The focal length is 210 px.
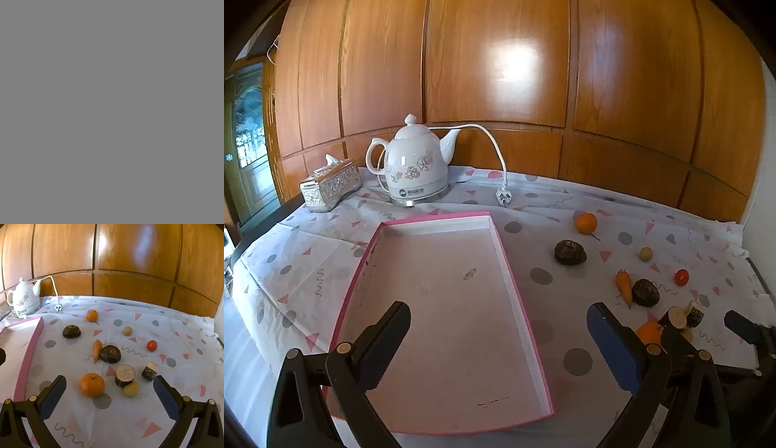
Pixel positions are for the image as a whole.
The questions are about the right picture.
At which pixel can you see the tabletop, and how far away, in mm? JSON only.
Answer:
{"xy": [534, 199], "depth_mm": 454}

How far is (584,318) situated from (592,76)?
504mm

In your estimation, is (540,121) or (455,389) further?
(540,121)

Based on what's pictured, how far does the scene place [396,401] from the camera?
125mm

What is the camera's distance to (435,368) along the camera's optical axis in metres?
0.16

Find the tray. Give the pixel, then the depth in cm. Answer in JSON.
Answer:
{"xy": [517, 303], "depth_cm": 19.8}

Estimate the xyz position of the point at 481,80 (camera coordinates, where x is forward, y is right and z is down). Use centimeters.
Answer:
(40.9, -4.0, -38.9)

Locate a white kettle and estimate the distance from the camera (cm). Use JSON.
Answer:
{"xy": [415, 165], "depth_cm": 38.6}

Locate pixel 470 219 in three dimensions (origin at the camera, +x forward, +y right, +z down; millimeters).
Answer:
(337, -43, -31)

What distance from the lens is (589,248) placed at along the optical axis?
325 mm

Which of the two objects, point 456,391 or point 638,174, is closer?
point 456,391

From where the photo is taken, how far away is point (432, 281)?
0.25 m

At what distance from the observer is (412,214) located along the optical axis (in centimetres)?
37.8

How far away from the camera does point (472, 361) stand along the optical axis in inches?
6.62

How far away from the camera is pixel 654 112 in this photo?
0.35 meters

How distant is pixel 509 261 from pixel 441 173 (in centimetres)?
27.3

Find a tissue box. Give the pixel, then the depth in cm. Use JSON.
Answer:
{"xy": [330, 186], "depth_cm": 41.4}

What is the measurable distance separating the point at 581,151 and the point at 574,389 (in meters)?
0.49

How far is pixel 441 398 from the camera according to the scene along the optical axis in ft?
0.44

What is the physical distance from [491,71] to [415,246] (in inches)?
17.21

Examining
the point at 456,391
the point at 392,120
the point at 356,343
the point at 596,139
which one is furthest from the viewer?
the point at 392,120
